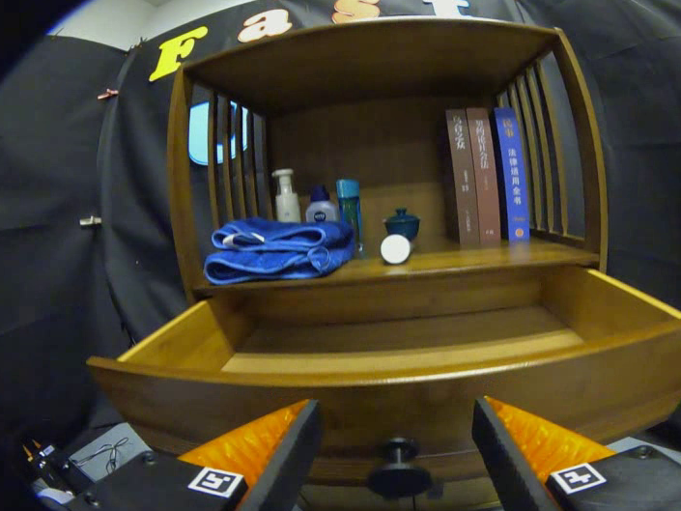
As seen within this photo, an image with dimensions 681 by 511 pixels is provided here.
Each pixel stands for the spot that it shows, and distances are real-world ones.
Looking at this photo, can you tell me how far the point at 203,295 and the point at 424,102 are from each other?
62.0 cm

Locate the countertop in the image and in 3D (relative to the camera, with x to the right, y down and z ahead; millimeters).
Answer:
[487,260], at (171, 4, 343)

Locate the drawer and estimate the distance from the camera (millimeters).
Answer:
(405, 375), 142 millimeters

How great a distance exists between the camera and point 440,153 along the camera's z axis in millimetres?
604

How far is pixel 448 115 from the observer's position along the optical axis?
1.527 feet

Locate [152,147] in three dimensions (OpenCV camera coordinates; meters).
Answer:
(-0.772, -0.501, 1.027)

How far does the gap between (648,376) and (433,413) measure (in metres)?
0.150

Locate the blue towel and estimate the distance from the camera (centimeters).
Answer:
(279,250), 37.9 centimeters

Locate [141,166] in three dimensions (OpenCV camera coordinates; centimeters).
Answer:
(-81.5, -41.7, 103.6)

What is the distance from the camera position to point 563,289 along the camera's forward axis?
35.4cm

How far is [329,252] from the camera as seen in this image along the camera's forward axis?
0.396 metres

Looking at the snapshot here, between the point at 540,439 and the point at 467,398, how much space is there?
59mm

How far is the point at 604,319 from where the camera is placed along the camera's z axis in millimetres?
251

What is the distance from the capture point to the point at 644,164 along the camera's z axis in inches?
21.31

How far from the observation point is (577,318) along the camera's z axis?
31.5cm

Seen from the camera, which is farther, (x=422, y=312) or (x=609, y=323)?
(x=422, y=312)

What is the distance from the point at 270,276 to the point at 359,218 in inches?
9.81

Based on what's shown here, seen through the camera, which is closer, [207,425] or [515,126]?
[207,425]

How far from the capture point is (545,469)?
58mm

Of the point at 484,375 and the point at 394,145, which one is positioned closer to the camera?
the point at 484,375
